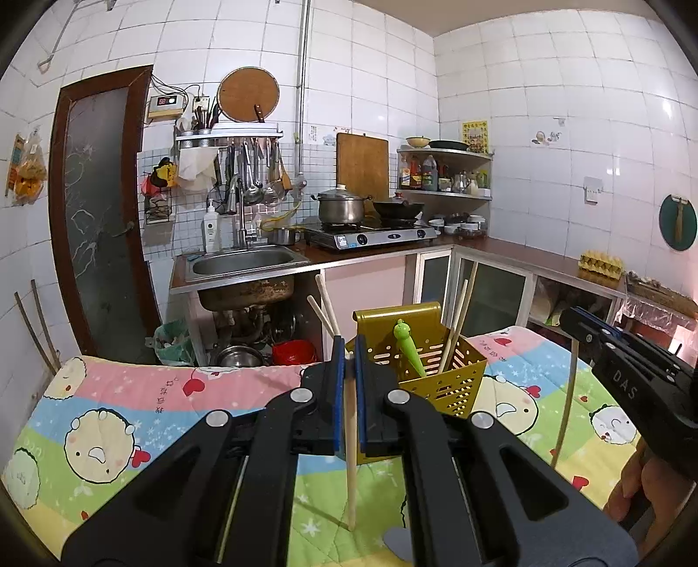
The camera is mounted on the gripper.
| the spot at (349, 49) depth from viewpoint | 1.41 m |
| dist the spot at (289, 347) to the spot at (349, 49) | 2.01 m |
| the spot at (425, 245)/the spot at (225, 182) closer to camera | the spot at (225, 182) |
